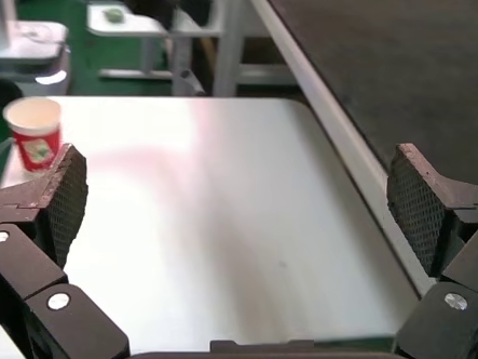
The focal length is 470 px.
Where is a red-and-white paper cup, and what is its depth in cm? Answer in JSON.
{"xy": [31, 112], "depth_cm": 75.6}
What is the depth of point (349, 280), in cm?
65.0
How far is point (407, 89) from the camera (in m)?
0.632
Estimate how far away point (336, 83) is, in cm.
63.3
